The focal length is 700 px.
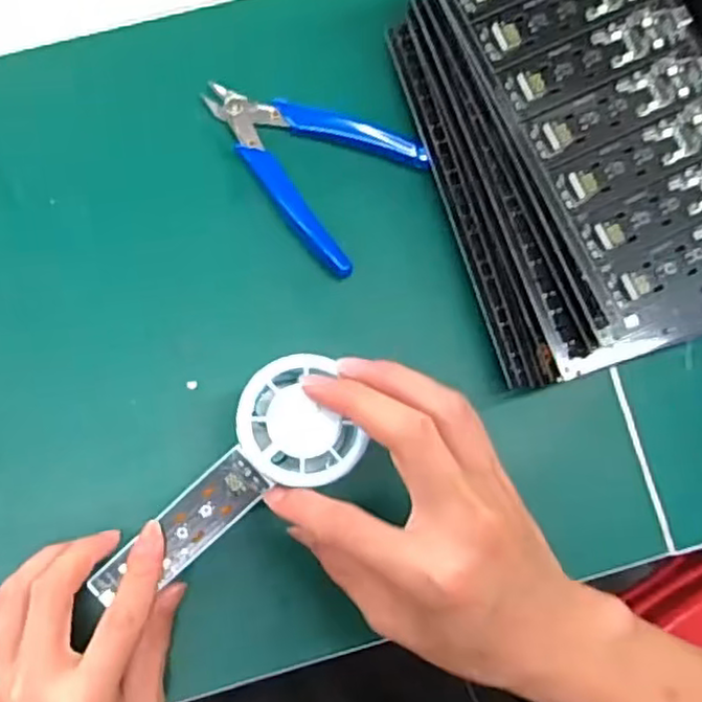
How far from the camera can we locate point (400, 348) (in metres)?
0.398

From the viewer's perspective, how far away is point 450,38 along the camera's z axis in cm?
37.5

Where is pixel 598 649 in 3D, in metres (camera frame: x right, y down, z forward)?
(0.099, 0.125, 0.302)

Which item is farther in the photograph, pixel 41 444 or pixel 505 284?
pixel 505 284

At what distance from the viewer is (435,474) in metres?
0.277

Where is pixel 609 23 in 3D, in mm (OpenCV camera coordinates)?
(109, -143, 383)

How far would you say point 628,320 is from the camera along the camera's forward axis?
0.355 meters

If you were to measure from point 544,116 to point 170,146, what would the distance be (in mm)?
179

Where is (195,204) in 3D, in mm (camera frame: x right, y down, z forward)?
(-84, -74, 375)

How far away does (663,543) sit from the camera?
1.311ft

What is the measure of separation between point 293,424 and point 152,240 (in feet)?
0.440

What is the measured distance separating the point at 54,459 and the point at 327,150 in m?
0.217

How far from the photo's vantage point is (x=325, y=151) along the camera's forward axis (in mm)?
400

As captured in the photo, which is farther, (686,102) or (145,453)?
(686,102)

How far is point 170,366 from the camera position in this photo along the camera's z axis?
35.5cm

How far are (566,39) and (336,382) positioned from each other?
19.6cm

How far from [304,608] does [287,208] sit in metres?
0.205

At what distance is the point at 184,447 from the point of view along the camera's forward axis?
351mm

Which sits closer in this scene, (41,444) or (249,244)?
(41,444)

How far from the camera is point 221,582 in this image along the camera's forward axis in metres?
0.337

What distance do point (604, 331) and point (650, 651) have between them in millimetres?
140
